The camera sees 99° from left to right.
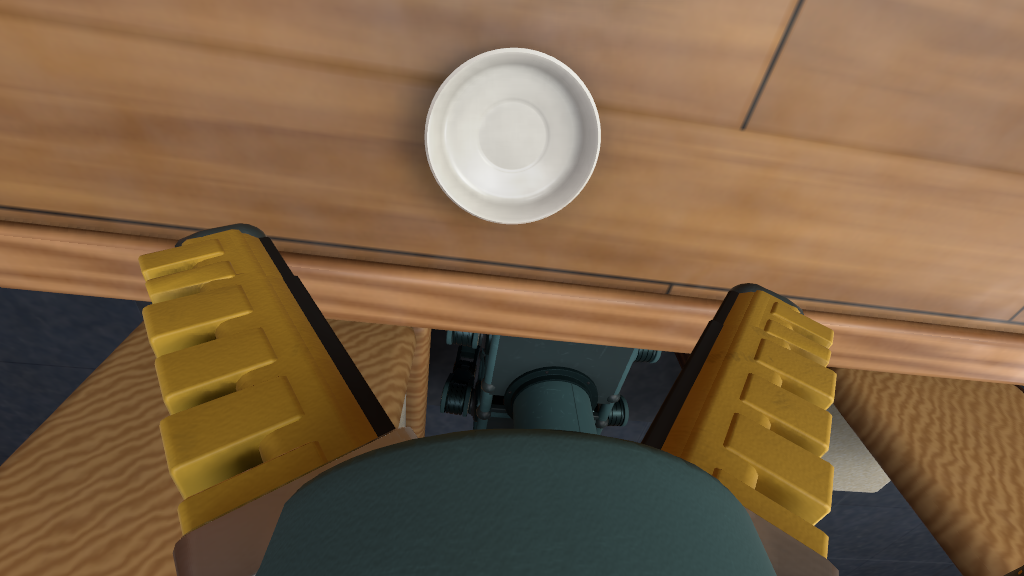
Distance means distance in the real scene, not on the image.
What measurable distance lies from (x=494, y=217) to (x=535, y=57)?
0.338 feet

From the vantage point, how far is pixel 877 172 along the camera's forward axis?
320 mm

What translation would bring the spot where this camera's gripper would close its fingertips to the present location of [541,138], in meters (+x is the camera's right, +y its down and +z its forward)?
(0.021, -0.103, 0.174)

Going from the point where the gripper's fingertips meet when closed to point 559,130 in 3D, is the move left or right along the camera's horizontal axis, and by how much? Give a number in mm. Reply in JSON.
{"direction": "right", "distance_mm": 33}

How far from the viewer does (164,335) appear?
0.070 meters

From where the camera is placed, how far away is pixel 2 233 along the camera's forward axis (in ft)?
1.039

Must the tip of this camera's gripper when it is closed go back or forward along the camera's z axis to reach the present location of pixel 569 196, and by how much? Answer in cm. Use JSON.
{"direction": "forward", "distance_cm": 17.9}

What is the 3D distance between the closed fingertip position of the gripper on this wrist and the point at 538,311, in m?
0.254

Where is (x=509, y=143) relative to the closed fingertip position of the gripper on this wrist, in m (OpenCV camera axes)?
(0.000, -0.100, 0.175)

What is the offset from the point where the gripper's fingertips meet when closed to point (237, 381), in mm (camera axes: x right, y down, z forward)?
(-40, 10, -51)

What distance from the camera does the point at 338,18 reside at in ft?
0.835

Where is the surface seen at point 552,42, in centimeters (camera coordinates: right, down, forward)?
(2.4, -14.8, 26.5)

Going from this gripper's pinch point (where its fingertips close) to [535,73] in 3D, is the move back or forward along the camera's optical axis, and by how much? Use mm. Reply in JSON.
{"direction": "forward", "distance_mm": 146}

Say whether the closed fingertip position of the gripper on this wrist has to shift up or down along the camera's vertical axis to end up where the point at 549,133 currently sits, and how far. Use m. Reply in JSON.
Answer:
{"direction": "up", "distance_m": 0.105}

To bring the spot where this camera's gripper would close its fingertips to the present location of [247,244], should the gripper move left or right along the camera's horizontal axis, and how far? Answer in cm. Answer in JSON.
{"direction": "left", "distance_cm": 5.4}

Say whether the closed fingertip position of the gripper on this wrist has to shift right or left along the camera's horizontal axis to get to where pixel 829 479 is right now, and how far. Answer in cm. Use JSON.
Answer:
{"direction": "right", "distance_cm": 5.0}

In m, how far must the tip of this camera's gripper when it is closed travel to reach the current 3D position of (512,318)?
0.257

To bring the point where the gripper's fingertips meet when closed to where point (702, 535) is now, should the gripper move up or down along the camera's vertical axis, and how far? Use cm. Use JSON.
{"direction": "down", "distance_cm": 2.0}

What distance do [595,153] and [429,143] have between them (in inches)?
4.11

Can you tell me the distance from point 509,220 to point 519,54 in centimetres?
10.4
